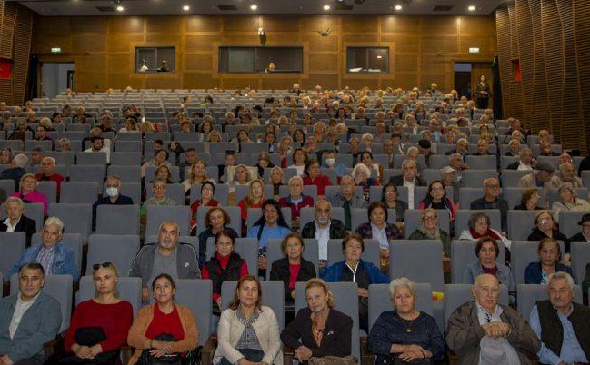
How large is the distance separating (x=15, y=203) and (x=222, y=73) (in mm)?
11663

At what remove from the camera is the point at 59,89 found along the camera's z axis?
17.9 m

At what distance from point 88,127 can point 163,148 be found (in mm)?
2493

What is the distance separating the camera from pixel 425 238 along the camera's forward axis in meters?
4.34

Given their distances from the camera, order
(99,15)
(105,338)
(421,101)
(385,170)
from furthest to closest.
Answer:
1. (99,15)
2. (421,101)
3. (385,170)
4. (105,338)

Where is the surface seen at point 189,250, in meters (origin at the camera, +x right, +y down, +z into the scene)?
(-0.69, 0.44, 3.75)

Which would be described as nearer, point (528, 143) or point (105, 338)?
point (105, 338)

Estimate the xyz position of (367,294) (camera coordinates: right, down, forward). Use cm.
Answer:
(45, 69, 353)

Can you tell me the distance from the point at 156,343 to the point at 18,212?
6.76 feet

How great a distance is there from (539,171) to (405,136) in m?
2.92

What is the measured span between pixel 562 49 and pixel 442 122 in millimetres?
2897

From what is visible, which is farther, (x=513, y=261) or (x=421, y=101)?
(x=421, y=101)

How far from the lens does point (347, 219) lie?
499 centimetres

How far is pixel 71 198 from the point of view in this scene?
5.56 meters

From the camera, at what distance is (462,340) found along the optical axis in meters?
2.97

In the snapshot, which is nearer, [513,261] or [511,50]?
[513,261]

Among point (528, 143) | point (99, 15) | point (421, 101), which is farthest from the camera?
point (99, 15)

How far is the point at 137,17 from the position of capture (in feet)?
50.5

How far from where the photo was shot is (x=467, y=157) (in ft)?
23.3

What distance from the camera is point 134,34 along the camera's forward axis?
15445 millimetres

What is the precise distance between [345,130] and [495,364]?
575cm

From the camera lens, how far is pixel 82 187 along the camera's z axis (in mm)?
5565

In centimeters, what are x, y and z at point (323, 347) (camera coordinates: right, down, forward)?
(15, 86, 301)
